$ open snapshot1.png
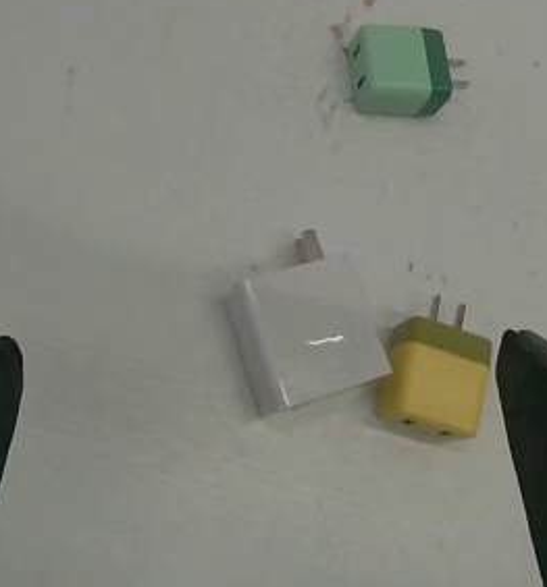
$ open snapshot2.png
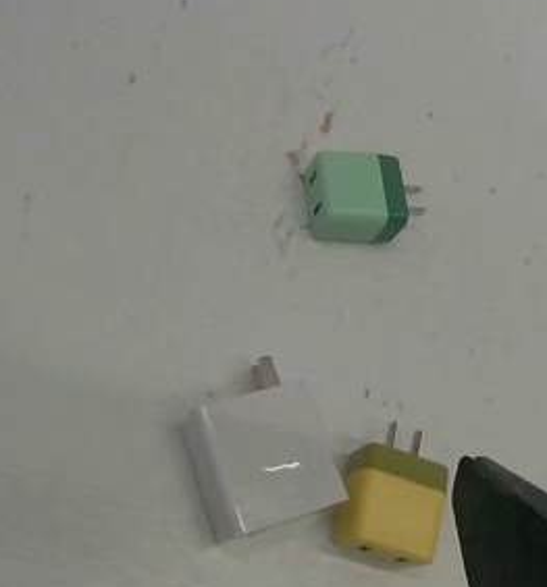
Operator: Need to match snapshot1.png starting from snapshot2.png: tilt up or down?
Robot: down
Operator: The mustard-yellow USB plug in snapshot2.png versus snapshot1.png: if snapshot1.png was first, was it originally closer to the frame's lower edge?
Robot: no
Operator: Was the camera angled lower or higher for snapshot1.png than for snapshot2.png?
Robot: lower
